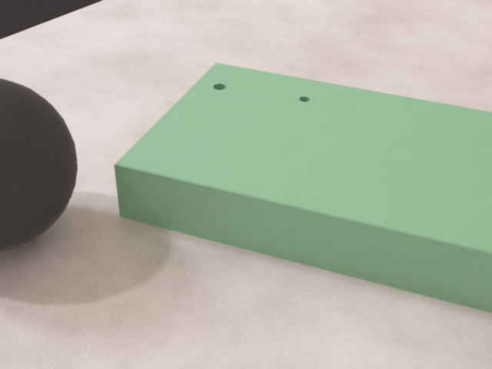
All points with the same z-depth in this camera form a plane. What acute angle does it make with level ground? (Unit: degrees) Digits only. 55
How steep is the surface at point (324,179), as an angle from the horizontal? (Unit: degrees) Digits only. 0
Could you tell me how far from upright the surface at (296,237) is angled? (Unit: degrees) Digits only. 0
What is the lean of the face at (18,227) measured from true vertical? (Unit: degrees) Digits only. 14
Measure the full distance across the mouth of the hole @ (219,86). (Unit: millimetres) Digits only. 6
